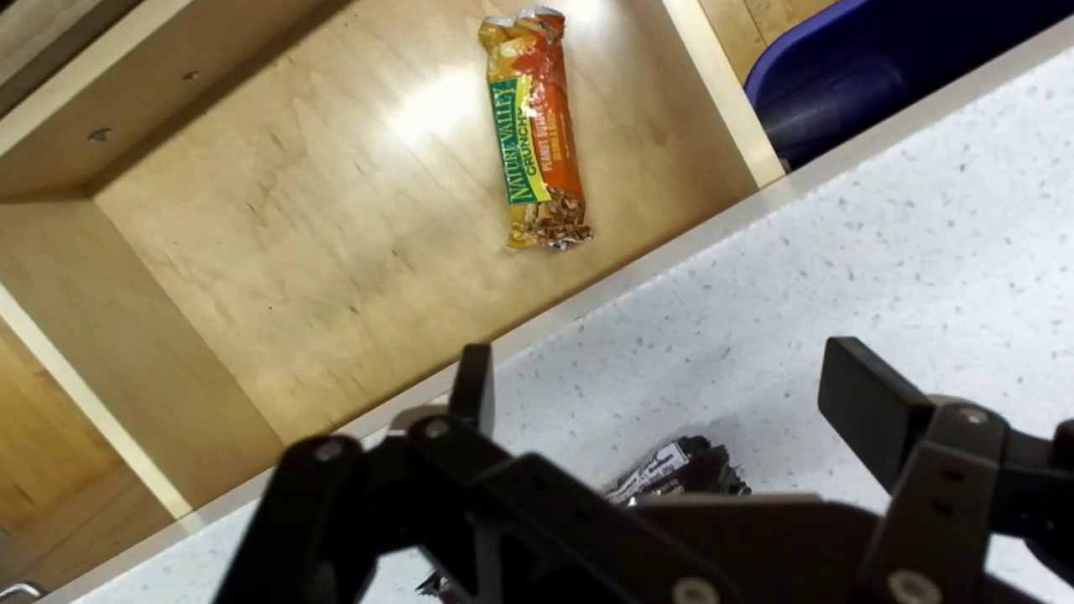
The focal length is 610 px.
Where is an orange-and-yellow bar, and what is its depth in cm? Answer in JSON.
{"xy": [541, 127], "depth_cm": 32.7}
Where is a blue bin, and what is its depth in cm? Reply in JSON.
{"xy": [823, 100], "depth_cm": 91.9}
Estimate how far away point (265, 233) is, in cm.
38.6
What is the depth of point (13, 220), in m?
0.334
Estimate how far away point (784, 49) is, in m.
0.530
